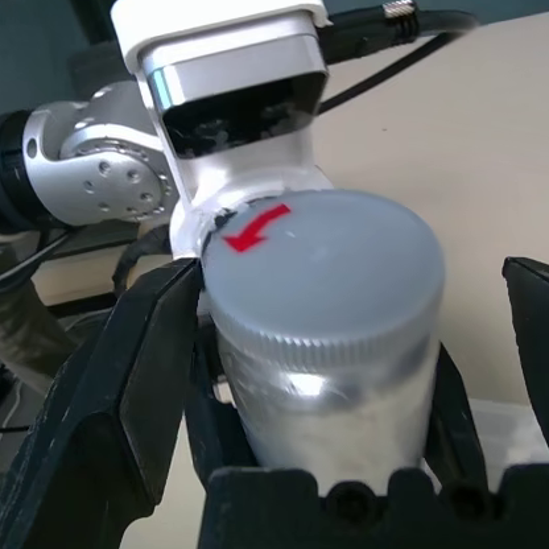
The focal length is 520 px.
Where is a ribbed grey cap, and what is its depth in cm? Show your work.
Location: (335, 283)
Endpoints: (210, 300), (441, 254)
Size in the image = √((441 − 210)² + (300 − 254)²) = 236 px
Real size ≈ 4.8 cm
Distance = focal length × real size / size in the image = 520 × 4.8 / 236 = 10.6 cm
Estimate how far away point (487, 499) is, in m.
0.06
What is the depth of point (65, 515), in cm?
6.7
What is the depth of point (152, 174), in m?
0.21
